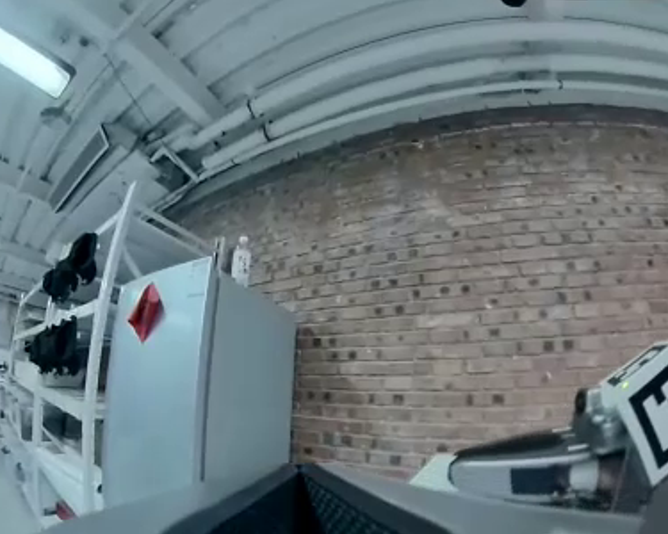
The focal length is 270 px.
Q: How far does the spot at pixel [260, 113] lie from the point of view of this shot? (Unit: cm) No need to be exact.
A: About 125 centimeters.
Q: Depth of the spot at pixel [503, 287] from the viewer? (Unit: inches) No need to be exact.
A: About 37 inches.
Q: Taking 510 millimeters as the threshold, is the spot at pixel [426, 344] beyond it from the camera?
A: Yes.
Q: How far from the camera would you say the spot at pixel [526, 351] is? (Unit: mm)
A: About 827 millimeters.
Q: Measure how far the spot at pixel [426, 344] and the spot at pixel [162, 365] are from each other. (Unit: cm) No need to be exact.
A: About 88 centimeters.
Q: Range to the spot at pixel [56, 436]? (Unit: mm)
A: About 914 millimeters.
